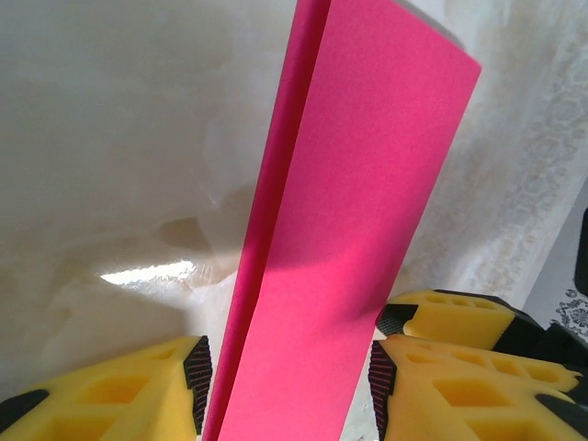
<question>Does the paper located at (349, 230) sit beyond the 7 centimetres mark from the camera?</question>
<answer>Yep.</answer>
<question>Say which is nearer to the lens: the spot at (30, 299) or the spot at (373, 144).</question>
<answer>spot at (30, 299)</answer>
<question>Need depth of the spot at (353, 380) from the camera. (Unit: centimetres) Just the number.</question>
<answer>18.6</answer>
